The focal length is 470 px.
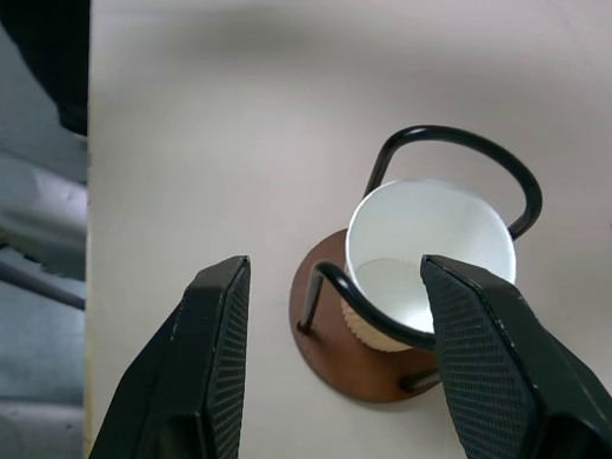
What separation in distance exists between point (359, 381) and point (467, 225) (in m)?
0.109

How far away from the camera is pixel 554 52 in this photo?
381 mm

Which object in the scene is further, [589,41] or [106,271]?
[589,41]

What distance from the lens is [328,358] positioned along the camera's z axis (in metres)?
0.266

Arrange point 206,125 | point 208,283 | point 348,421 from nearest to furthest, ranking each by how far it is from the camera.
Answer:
point 208,283 → point 348,421 → point 206,125

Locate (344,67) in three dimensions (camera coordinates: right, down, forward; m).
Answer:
(0.029, -0.125, 0.357)

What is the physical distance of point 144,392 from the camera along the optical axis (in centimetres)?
6.4

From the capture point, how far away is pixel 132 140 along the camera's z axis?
32.2cm

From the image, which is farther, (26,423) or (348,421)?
(26,423)

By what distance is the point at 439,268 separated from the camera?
9.7cm

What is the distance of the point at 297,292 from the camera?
28.3cm

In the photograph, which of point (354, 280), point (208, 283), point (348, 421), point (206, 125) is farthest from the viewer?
point (206, 125)

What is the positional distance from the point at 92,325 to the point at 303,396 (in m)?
0.130

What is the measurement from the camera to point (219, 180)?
0.313m

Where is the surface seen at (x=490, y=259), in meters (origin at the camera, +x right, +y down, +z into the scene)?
(0.079, 0.013, 0.203)

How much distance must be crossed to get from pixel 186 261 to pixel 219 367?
0.230 metres

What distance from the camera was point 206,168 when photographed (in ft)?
1.038

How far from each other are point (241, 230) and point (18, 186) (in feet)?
0.883

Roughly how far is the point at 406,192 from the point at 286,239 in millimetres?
110

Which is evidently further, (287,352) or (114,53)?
(114,53)

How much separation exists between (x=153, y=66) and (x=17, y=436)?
1.052 feet

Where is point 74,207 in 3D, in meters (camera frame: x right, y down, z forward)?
(-0.239, -0.022, 0.471)

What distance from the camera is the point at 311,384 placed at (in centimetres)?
26.3
